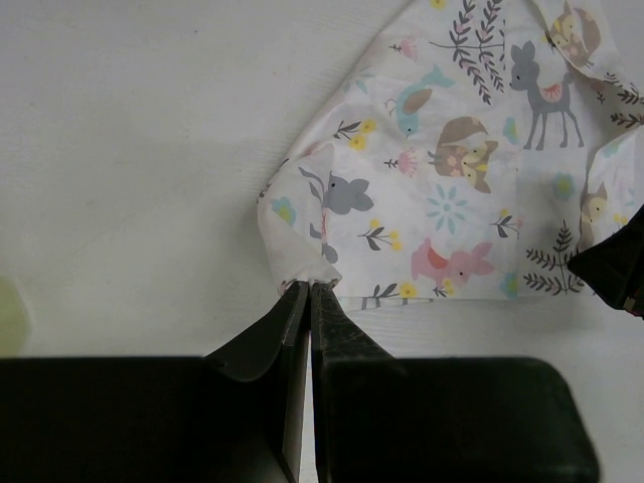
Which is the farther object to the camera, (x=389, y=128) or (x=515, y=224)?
(x=515, y=224)

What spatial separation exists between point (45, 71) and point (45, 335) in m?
0.179

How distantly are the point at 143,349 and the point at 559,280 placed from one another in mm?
359

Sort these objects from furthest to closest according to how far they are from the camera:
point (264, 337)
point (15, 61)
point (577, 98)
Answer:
point (577, 98)
point (15, 61)
point (264, 337)

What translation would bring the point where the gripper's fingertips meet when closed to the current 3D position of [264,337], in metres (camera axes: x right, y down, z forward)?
(-0.008, 0.005, -0.059)

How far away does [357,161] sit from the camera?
1.045ft

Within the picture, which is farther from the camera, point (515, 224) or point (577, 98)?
point (577, 98)

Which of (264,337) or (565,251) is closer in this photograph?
(264,337)

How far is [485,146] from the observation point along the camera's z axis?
35.1 centimetres

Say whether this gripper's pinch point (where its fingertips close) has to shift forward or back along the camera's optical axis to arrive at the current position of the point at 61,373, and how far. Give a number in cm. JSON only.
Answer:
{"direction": "back", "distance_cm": 11.7}

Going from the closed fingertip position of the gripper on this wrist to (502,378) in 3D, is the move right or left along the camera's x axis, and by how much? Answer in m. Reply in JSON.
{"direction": "right", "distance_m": 0.021}

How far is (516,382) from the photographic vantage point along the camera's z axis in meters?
0.032

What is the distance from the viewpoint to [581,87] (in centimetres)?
38.5

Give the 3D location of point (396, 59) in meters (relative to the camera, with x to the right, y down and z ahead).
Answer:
(0.062, -0.160, 0.335)

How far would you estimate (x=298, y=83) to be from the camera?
1.022ft

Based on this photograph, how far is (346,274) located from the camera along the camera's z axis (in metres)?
0.310

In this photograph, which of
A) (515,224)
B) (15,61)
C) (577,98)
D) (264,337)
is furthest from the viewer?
(577,98)

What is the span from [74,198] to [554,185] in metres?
0.402

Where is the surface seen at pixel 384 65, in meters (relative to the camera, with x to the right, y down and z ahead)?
(0.051, -0.153, 0.331)

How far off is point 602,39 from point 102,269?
502 mm

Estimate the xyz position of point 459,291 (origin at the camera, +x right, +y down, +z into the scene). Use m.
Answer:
(0.115, 0.038, 0.335)

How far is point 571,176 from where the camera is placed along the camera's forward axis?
0.374 metres

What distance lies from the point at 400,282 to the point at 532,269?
13.2 cm

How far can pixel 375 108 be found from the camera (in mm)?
323

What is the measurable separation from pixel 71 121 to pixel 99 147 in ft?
0.081

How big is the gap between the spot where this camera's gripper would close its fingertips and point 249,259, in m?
0.153

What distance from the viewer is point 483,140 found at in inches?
13.81
